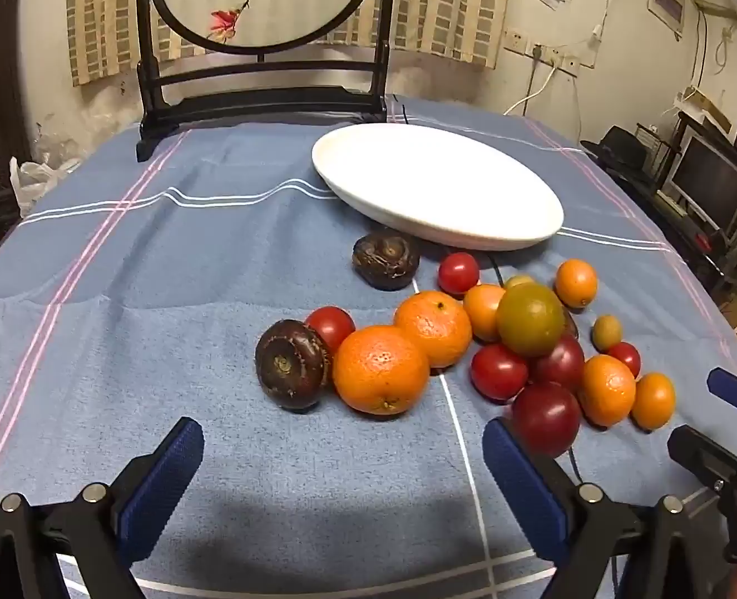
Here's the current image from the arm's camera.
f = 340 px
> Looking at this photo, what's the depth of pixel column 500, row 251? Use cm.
Roughly 27.5 centimetres from the viewpoint.
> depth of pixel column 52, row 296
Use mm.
About 188 millimetres.
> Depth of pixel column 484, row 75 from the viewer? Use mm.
Around 988 millimetres.
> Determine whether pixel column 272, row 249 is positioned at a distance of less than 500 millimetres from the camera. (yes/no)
Yes
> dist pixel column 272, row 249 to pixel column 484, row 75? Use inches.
Around 46.6 inches, point to point.
